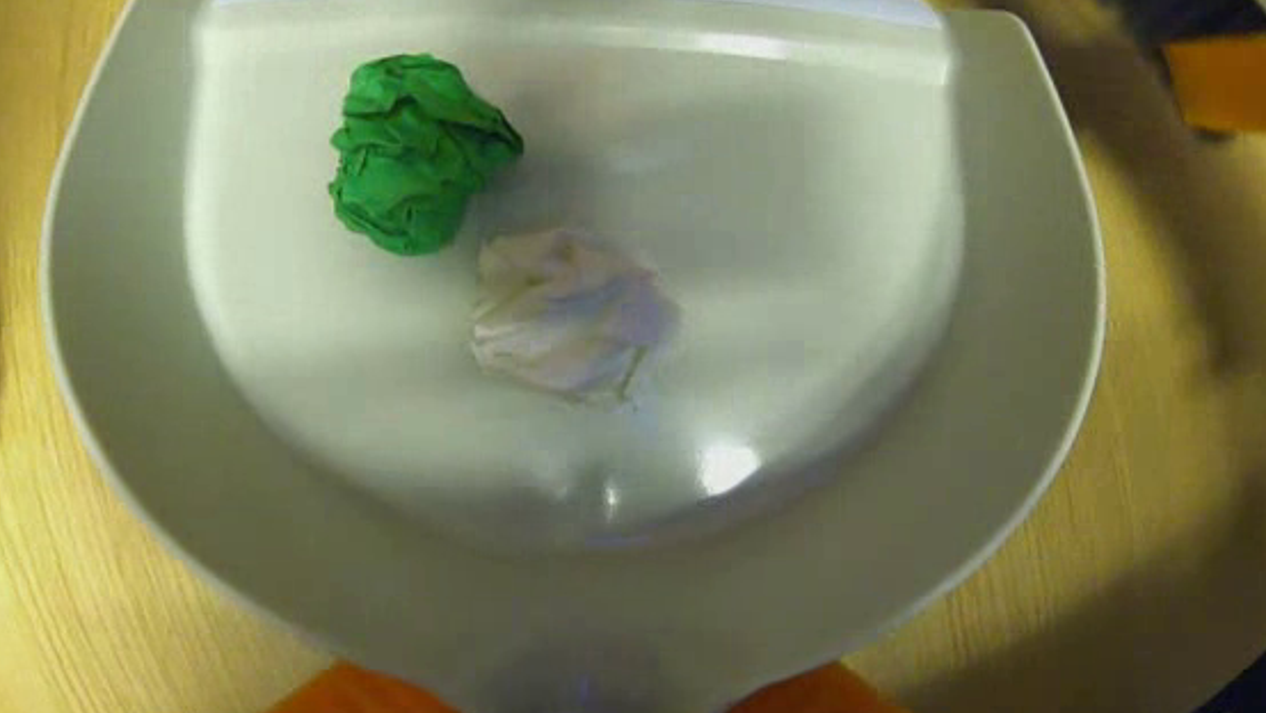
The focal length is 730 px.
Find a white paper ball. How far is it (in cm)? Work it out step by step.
Pixel: (572, 309)
Edges: (478, 280), (660, 346)
Apparent span = √((660 − 478)² + (346 − 280)²) = 194 px
True span ≈ 3.6 cm
Distance = focal length × true span / apparent span = 730 × 3.6 / 194 = 13.5 cm
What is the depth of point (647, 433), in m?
0.134
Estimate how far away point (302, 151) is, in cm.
13.9
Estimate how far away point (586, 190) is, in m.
0.140
